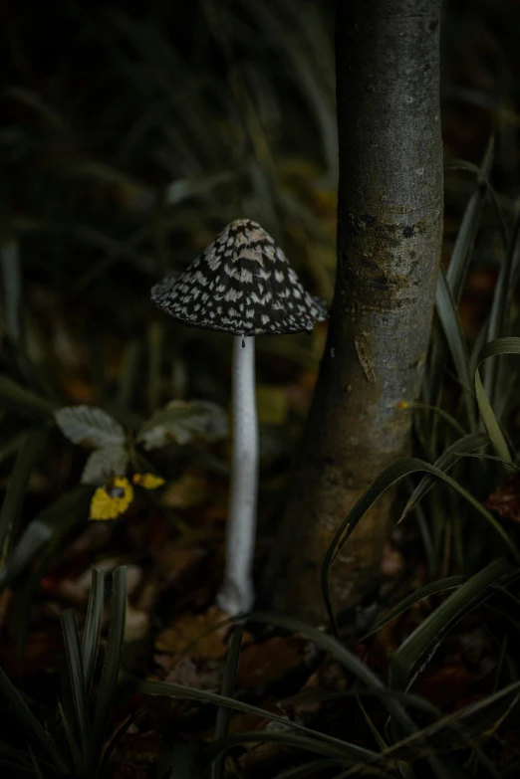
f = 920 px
What's the distance to the grass blade located at (235, 706) from the camera position? Use metres.
That's 0.366 m.
How much distance separates the camera from the spot at pixel (404, 291)? Use metres.
Around 0.378 m.
How far back from the lens is the mushroom located at (244, 311)? Use metres.
0.378 m, roughly.
The yellow leaf located at (112, 499) is how far from the camera? Use metres.
About 0.451 m from the camera.
